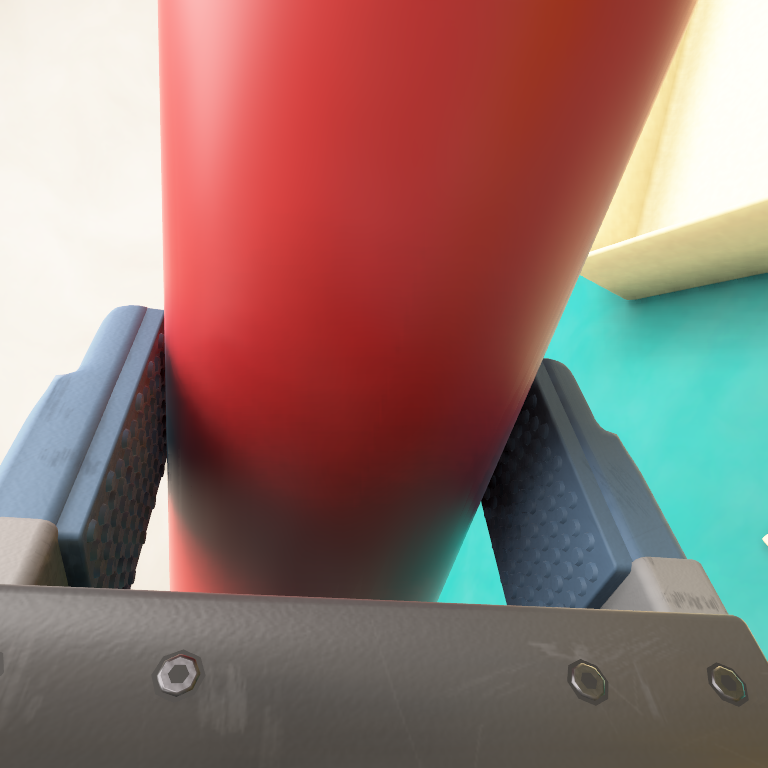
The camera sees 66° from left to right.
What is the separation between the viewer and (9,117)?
204.7 cm

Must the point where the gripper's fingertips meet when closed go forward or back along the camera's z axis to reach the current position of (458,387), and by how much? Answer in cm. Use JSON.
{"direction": "back", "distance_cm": 4.3}

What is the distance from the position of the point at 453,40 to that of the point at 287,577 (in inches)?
3.61

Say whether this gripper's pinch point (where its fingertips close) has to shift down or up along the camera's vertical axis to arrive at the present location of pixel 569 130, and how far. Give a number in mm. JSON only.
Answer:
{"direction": "up", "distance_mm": 33}

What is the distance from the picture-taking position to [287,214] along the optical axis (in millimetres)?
72

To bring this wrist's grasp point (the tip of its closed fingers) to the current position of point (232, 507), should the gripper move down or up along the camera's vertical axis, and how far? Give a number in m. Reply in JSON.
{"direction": "down", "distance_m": 0.018}

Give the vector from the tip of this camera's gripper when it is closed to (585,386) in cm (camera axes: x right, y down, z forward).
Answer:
(15.4, -0.2, 29.0)

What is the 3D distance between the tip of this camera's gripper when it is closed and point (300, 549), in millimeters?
37

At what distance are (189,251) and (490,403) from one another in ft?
0.169

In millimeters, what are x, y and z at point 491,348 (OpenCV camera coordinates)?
(16, -5, 86)

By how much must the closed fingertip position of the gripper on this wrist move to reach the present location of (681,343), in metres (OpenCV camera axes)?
(0.191, -0.029, 0.227)

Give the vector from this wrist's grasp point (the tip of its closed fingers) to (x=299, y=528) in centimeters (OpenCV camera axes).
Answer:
(-0.5, 2.1, -2.8)

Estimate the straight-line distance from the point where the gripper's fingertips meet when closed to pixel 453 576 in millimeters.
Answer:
392

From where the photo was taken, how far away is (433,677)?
0.061 meters

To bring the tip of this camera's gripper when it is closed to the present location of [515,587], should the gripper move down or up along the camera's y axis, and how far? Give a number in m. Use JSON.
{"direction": "down", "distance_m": 0.037}

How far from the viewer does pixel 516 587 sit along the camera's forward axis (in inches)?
4.65

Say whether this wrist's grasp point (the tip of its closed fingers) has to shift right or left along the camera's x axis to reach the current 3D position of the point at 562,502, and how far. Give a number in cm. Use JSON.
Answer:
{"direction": "right", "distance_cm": 4.1}

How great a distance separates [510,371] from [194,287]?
50 millimetres

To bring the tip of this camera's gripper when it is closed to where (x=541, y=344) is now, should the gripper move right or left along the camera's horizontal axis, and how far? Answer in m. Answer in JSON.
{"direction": "right", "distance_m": 0.035}

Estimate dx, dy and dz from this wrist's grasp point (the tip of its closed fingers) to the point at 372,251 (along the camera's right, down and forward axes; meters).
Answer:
(0.008, -0.020, -0.059)
